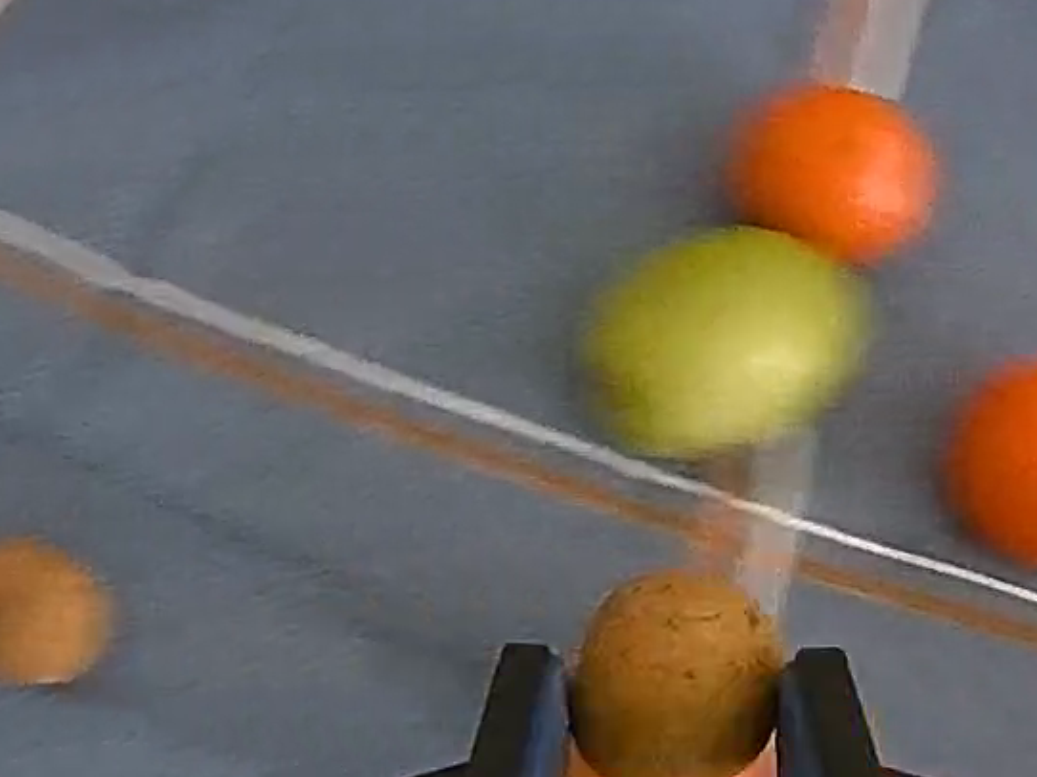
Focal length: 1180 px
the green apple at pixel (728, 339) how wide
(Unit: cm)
Approx. 5.2 centimetres

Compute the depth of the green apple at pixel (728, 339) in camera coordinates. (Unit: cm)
Approx. 19.4 centimetres

